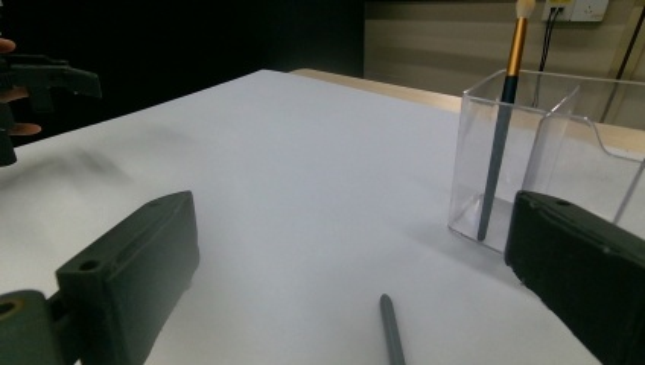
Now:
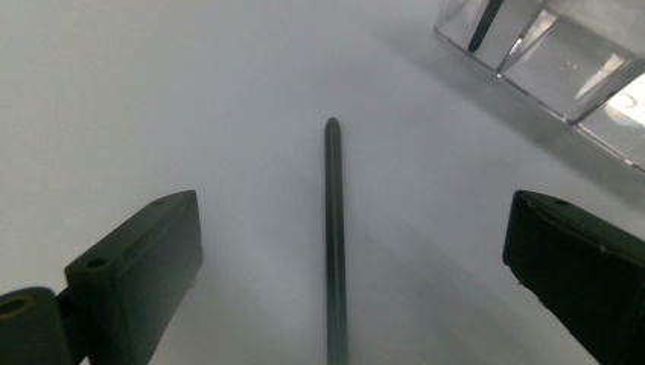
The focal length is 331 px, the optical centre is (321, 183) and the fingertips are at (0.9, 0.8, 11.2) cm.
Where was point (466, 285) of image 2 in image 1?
out of view
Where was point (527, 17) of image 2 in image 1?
[509, 214]
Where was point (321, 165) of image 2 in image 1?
[380, 331]
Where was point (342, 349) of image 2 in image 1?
out of view
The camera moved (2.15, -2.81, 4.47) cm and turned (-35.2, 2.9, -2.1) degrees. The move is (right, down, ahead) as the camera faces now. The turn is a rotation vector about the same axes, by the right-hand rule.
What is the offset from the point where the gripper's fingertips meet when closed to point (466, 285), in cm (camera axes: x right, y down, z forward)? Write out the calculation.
In image 1: out of view, so can't triangulate
Depth: about 12.8 cm
Right of the camera = (x - centre x) * depth / focal length = (466 - 321) * 12.8 / 331 = 5.6 cm
Down from the camera = (y - centre y) * depth / focal length = (285 - 183) * 12.8 / 331 = 3.9 cm
Offset = (right, down, depth) - fingertips = (5.6, 3.9, 12.8) - (0.9, 0.8, 11.2) = (4.7, 3.1, 1.6) cm
Between the fingers? no
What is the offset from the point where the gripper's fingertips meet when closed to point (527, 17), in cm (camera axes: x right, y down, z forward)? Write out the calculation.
In image 1: (509, 214)
Lens distortion: small, but there's too little parallax to triangulate reliably
Depth: about 16.9 cm
Right of the camera = (x - centre x) * depth / focal length = (527 - 321) * 16.9 / 331 = 10.5 cm
Down from the camera = (y - centre y) * depth / focal length = (17 - 183) * 16.9 / 331 = -8.5 cm
Offset = (right, down, depth) - fingertips = (10.5, -8.5, 16.9) - (0.9, 0.8, 11.2) = (9.6, -9.3, 5.7) cm
Between the fingers? no
